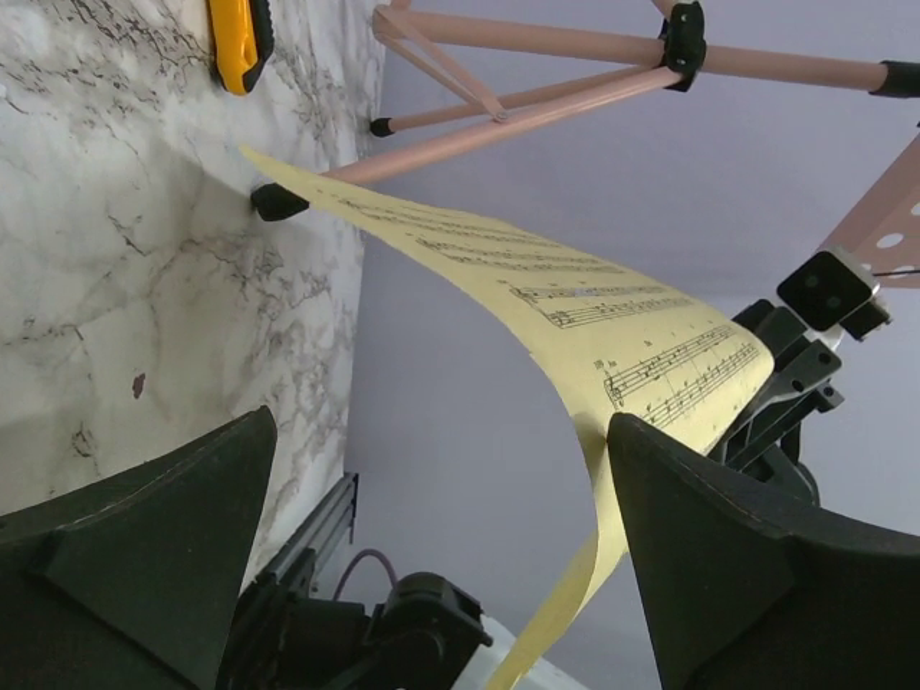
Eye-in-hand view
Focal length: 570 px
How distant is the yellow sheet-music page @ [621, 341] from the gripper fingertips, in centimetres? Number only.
7.8

